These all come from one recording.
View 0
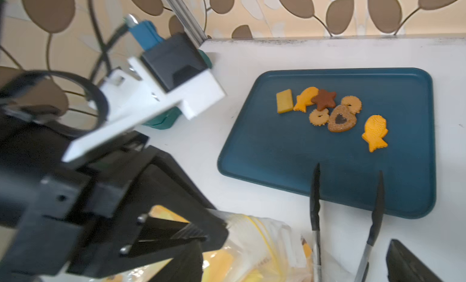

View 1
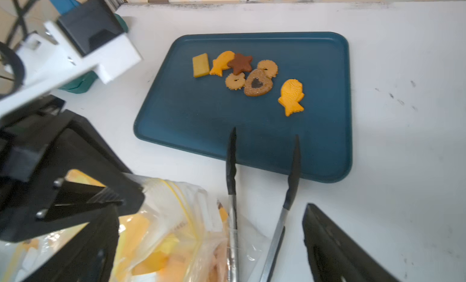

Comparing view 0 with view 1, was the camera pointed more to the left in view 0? yes
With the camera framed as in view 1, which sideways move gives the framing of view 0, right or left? left
